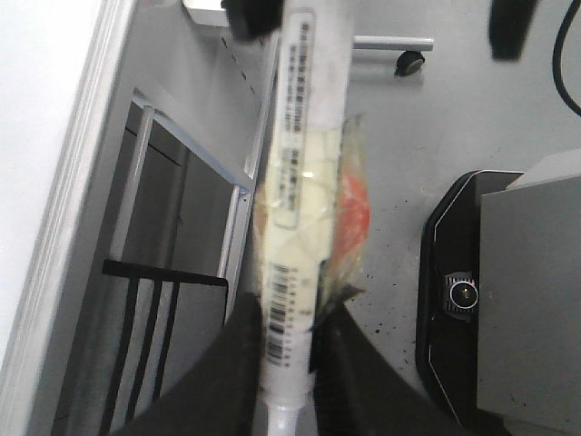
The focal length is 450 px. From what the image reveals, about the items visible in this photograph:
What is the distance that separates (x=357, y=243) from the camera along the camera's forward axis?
0.107 m

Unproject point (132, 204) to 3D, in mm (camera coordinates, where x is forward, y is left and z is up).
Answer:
(384, 136, -4)

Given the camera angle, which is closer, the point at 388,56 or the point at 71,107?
the point at 71,107

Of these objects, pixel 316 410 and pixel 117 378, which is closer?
pixel 316 410

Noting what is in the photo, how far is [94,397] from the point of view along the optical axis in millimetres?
350

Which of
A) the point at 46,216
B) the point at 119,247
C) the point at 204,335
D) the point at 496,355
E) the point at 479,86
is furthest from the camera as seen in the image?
the point at 479,86

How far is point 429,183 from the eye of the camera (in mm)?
1037

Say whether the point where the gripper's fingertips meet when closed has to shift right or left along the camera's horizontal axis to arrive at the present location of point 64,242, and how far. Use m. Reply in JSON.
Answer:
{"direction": "left", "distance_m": 0.127}

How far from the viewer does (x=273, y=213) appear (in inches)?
3.75

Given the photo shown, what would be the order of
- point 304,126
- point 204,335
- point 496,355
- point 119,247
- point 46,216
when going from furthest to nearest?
point 496,355 → point 204,335 → point 119,247 → point 46,216 → point 304,126

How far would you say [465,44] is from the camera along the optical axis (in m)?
1.104

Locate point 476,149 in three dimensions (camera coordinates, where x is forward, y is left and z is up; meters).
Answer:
(1.040, -0.427, 0.116)

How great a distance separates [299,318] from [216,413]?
0.117ft

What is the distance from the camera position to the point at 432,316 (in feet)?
2.845

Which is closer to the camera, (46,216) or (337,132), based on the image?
(337,132)

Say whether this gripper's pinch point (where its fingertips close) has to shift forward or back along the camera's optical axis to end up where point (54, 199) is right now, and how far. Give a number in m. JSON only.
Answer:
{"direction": "forward", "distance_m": 0.137}

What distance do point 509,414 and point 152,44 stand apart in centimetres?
67.9

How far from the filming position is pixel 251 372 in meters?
0.079

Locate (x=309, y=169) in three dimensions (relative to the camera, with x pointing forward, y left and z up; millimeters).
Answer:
(92, -4, 6)

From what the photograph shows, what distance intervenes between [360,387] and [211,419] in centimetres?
2.5

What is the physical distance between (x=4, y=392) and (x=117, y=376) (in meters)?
0.150

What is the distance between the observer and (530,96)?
3.444 ft

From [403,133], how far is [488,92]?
22.0 cm

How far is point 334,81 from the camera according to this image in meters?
0.088

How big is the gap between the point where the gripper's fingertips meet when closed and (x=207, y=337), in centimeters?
47.3

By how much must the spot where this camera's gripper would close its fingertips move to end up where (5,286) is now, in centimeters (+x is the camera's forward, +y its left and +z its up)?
(12.0, 14.9, -1.2)

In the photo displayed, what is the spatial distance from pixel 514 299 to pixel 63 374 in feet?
2.074
